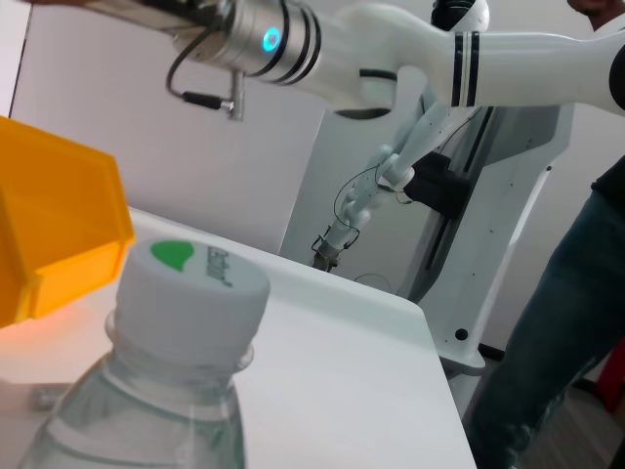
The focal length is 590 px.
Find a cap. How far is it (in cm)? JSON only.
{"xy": [191, 300], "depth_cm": 11.9}
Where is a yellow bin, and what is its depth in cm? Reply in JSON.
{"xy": [65, 229], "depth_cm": 48.7}
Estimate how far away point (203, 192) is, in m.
0.842
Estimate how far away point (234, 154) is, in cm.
82.7
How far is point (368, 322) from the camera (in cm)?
65.5
